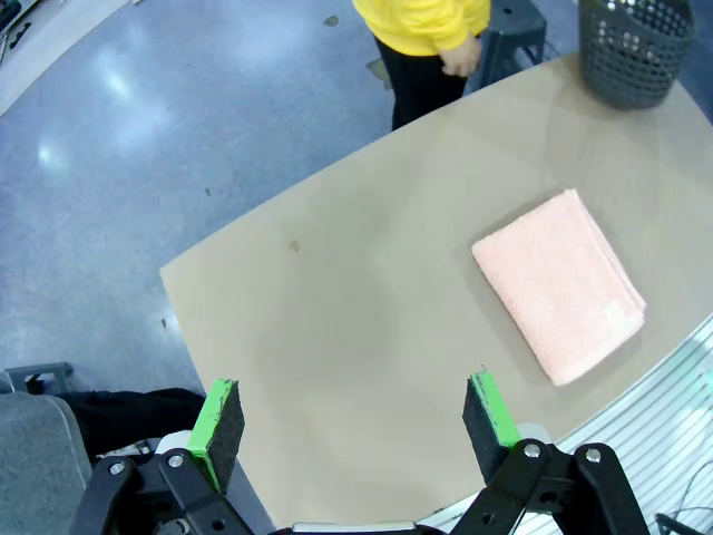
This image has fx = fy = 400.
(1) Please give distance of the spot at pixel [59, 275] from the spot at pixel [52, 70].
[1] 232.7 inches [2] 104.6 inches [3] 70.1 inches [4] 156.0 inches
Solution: 3
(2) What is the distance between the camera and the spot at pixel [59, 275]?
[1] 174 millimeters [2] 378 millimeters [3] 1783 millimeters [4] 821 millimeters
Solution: 3
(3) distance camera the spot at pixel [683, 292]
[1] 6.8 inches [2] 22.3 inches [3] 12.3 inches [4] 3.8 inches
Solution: 2
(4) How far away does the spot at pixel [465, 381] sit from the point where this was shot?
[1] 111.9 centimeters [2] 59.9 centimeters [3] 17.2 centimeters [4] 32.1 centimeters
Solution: 2
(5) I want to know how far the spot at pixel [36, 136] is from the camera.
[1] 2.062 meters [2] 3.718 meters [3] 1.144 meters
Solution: 1
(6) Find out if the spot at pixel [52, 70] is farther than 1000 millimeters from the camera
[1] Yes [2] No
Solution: 1
